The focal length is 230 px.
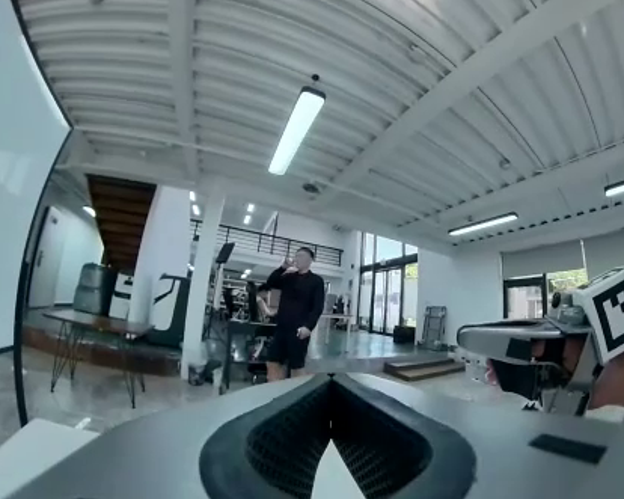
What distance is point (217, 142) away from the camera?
2595 millimetres

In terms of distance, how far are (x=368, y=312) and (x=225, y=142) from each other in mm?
5119

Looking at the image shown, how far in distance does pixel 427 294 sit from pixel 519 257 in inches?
95.28

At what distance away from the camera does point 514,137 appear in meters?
1.704

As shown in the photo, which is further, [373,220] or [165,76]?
[373,220]

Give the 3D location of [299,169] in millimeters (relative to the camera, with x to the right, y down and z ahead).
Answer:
(-181, -1096, 3046)

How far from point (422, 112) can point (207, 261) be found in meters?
3.092

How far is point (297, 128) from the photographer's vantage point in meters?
1.825

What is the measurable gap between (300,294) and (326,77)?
197.2cm

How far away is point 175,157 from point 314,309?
2.839m

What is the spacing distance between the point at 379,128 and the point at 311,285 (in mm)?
1739

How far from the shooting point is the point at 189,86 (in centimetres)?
170.2

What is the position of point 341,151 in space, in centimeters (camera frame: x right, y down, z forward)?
(33.6, -116.2, 256.9)

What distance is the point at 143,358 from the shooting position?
8.045 feet

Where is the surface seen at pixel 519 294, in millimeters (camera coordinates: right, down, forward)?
(4393, 919, 3701)

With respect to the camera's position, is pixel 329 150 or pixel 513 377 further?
pixel 329 150

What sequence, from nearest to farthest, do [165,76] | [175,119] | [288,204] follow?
1. [165,76]
2. [175,119]
3. [288,204]

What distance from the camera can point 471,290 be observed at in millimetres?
4506

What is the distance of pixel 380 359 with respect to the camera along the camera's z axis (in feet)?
12.757

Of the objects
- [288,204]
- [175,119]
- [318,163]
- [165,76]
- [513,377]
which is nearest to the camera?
[513,377]

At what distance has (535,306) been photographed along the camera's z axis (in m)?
3.354

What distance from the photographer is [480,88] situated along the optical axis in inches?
53.99

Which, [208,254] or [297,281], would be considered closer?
[297,281]
